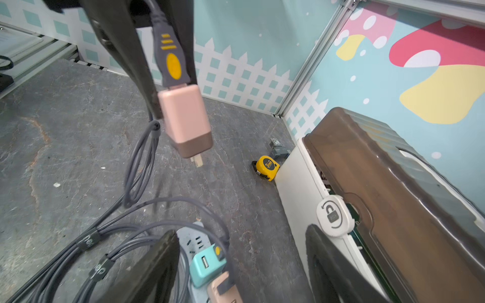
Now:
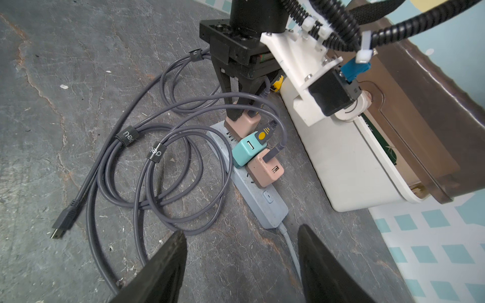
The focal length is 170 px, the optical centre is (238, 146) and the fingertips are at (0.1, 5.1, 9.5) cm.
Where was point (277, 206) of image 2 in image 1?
out of view
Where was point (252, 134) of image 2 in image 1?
[210, 247]
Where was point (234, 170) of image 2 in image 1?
[191, 291]
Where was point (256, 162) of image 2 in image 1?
[210, 290]
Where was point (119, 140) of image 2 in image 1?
[77, 246]
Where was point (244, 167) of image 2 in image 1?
[203, 288]
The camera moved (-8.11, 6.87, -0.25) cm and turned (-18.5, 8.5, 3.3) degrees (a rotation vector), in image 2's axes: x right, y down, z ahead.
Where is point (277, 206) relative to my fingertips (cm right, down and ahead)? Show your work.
In image 1: out of view, so can't triangulate
Estimated depth ≈ 26.1 cm
Right of the camera ≈ 5.9 cm
Down from the camera ≈ 8.5 cm
From the fingertips = (right, down, depth) - fingertips = (5.9, 8.5, 26.1) - (0.1, 5.1, 9.5) = (5.8, 3.4, 16.6) cm
Would the fingertips close on that exact spot? no
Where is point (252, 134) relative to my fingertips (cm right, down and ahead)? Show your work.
In image 1: (210, 247)
Lens distortion: small
Corrected for the turn = (210, 247) rotated by (18.5, -8.5, -3.3) degrees = (192, 187)
Parallax in x = 192 - 252 = -60 px
Pixels from centre = 192 - 238 = -46 px
Depth = (focal length * move right - pixels from centre * move ahead) / parallax = (170 * (-8.11) - (-46) * (-0.25)) / (-60) = (-1378.7 - 11.5) / (-60) = -1390.2 / (-60) = 23.2 cm
Right of the camera = (x - centre x) * depth / focal length = (252 - 238) * 23.2 / 170 = 1.9 cm
Down from the camera = (y - centre y) * depth / focal length = (134 - 146) * 23.2 / 170 = -1.6 cm
From the fingertips = (right, down, depth) - fingertips = (1.9, -1.6, 23.2) - (0.1, 5.1, 9.5) = (1.8, -6.7, 13.7) cm
Would the fingertips close on that exact spot? no
